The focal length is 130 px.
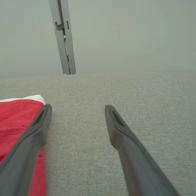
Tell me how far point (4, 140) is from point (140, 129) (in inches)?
7.95

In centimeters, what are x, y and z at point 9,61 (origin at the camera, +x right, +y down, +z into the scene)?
(-49.5, -20.7, 68.3)

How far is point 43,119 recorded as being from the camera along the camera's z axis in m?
0.087

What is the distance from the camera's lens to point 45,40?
639mm

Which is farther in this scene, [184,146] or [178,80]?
[178,80]

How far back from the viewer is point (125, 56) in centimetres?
69.9

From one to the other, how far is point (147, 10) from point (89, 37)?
0.265m

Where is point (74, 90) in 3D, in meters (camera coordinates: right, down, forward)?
(-0.058, -0.019, 0.334)

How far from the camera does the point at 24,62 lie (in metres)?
0.694

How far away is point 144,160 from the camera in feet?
0.224

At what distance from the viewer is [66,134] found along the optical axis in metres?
0.221

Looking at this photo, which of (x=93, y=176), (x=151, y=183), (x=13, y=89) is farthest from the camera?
(x=13, y=89)

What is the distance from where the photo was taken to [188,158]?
196mm

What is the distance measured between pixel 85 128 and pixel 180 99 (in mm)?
204

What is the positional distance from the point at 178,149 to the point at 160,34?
596 millimetres

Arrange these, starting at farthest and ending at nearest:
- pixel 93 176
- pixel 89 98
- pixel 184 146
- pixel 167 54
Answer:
pixel 167 54 > pixel 89 98 > pixel 184 146 > pixel 93 176

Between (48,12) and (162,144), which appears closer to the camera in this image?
(162,144)

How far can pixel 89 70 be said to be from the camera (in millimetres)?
737

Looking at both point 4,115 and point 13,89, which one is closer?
point 4,115

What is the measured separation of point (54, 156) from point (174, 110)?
0.741 ft

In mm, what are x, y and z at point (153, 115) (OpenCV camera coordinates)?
(97, 32, 260)

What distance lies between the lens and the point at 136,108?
27.6 cm

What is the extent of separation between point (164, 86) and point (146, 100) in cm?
8.2
